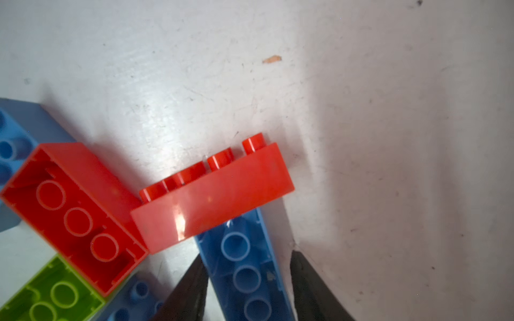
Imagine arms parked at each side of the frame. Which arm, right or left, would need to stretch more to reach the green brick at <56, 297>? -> right
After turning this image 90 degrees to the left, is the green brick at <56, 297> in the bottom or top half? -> bottom
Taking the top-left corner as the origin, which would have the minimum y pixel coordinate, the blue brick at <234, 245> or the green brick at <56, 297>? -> the blue brick
